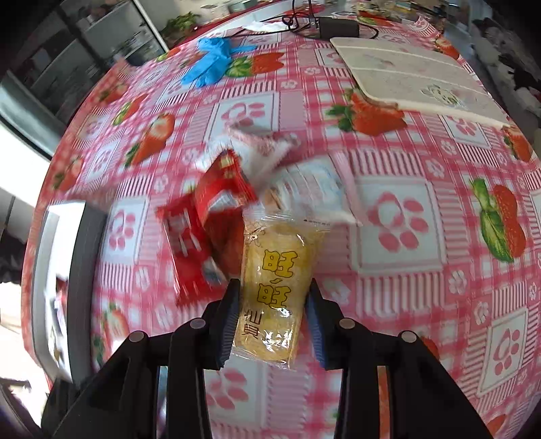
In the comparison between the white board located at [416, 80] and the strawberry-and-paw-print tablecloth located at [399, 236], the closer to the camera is the strawberry-and-paw-print tablecloth.
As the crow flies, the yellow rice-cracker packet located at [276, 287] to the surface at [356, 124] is 153 millimetres.
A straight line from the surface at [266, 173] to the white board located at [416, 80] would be 219 millimetres long.
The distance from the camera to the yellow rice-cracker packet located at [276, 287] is 100 millimetres.
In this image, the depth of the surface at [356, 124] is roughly 157 millimetres.
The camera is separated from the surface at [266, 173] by 142 millimetres.
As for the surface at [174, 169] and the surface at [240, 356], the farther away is the surface at [174, 169].
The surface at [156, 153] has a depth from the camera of 200 millimetres.
